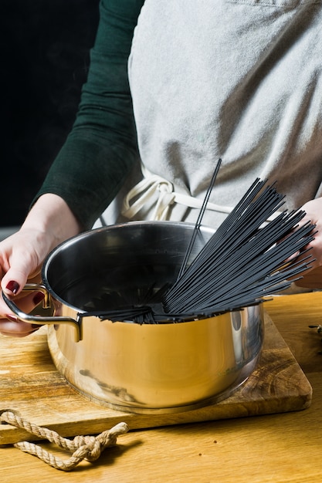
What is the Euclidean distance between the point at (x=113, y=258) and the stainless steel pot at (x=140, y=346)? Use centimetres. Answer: 24.4 cm
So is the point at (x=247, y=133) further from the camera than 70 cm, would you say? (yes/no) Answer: Yes
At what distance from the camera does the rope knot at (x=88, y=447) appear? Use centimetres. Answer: 95.9 cm
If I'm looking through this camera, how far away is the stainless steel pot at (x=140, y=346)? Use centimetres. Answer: 94.0 cm
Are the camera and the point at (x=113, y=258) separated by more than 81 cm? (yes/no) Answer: Yes
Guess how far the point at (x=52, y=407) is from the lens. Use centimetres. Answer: 101.5 cm
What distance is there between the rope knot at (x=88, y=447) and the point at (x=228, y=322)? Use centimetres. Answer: 18.9 cm
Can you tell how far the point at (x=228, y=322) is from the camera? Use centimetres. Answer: 96.6 cm
